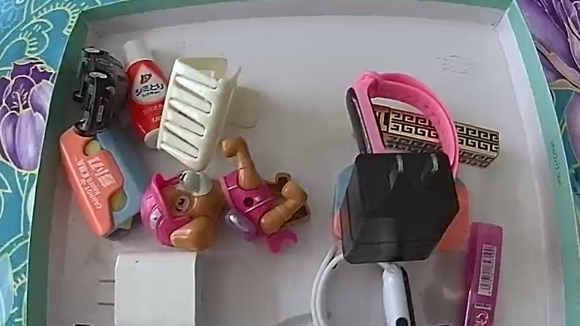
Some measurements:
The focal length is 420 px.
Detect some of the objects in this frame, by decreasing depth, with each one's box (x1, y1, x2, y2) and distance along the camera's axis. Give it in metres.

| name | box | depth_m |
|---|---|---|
| red and white tube | [124, 39, 167, 148] | 0.226 |
| orange and blue box | [59, 125, 150, 238] | 0.214 |
| pink dog toy figure | [221, 137, 309, 253] | 0.198 |
| pink wristband | [351, 71, 459, 174] | 0.194 |
| pink dog toy figure | [140, 171, 224, 251] | 0.194 |
| black power adapter | [340, 152, 460, 263] | 0.144 |

